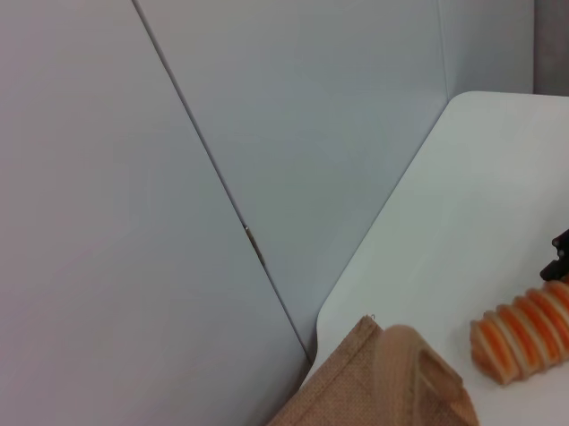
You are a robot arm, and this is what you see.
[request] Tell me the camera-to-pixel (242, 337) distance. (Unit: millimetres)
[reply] 444
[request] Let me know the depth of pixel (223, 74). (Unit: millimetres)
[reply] 373
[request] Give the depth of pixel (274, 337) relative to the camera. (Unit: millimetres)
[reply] 483
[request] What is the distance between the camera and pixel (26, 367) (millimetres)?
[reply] 295
